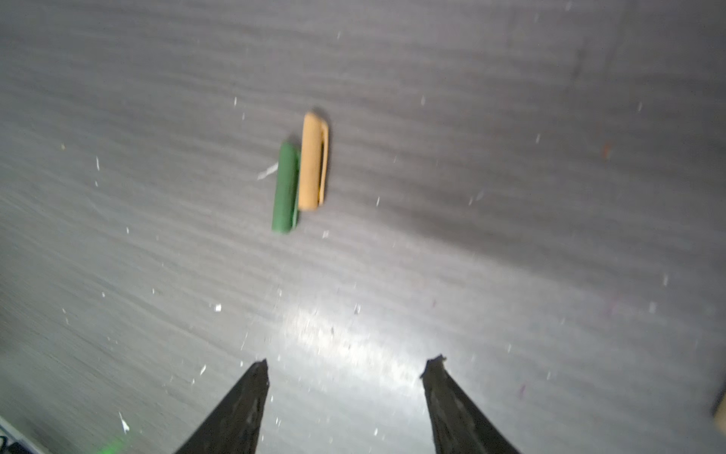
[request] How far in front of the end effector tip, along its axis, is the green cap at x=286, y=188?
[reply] 10.4 centimetres
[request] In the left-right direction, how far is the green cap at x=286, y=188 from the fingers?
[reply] left: 4.0 centimetres
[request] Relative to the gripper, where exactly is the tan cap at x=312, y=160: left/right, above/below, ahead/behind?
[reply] left: 2.1 centimetres / up: 5.0 centimetres / forward: 10.6 centimetres
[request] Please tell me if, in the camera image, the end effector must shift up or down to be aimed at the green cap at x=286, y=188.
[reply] up
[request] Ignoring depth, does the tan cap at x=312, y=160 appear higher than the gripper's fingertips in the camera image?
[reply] yes
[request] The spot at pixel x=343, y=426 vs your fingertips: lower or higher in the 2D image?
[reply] lower
